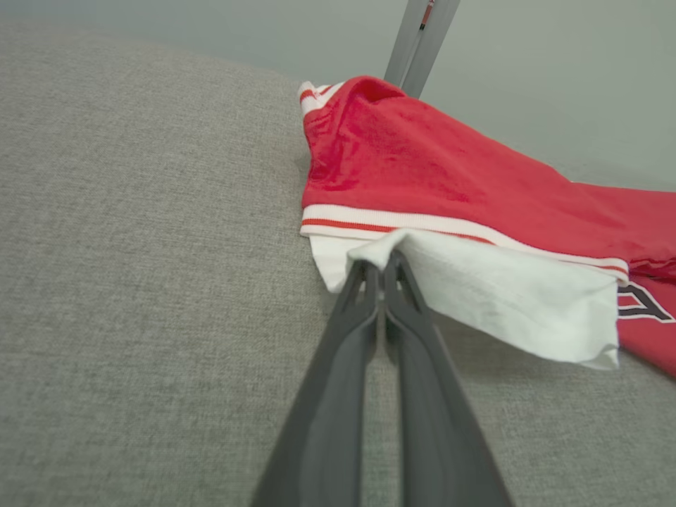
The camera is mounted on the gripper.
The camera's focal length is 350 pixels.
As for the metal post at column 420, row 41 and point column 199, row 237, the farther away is the metal post at column 420, row 41.
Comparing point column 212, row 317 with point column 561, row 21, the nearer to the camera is point column 212, row 317.
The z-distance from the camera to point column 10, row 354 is 11.5cm.
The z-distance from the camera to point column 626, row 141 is 68.8cm.
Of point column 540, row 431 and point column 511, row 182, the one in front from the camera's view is point column 540, row 431.
